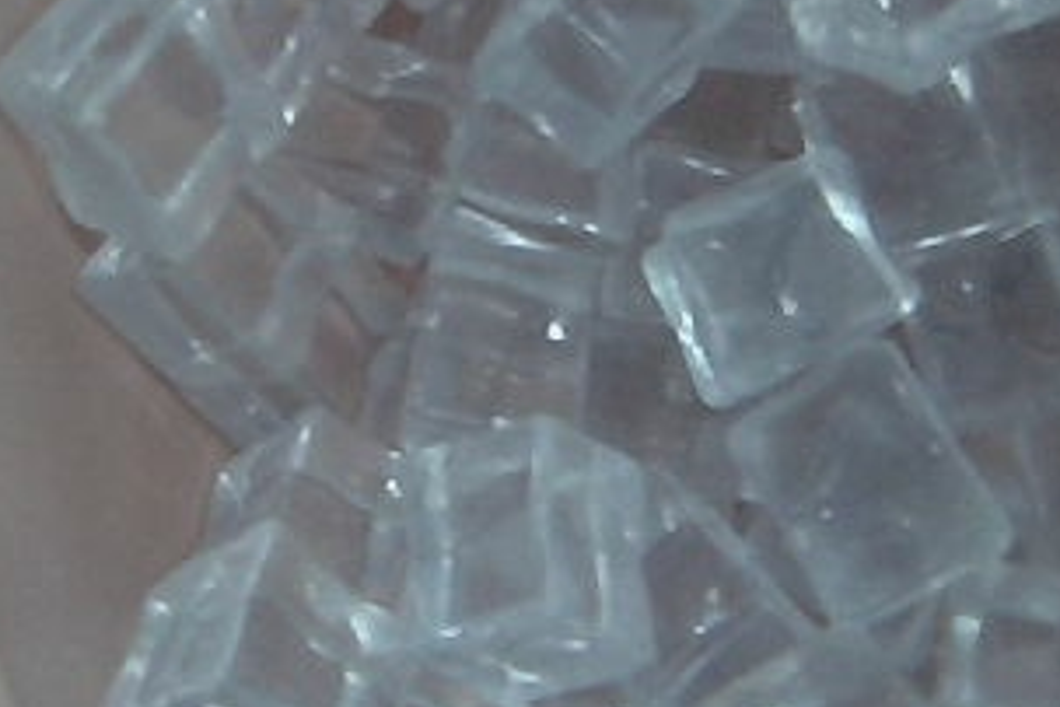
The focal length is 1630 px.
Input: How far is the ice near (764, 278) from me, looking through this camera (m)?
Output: Around 0.18 m
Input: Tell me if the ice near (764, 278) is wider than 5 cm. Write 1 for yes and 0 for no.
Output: 0
